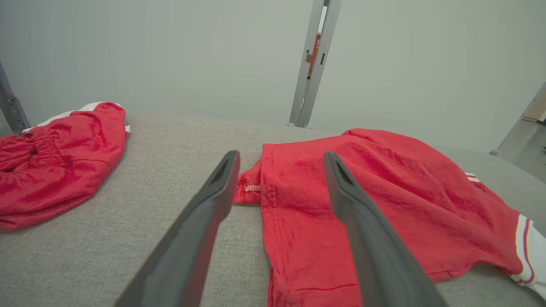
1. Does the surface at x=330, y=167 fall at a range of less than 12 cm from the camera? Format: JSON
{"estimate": true}
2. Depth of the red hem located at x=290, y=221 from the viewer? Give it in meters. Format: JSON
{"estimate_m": 0.216}
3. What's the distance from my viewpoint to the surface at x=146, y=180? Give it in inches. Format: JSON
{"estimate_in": 9.9}
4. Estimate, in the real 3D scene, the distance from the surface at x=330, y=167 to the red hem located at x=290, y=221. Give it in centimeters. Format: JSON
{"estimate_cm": 14.1}
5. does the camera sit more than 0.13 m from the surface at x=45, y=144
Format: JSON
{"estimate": true}
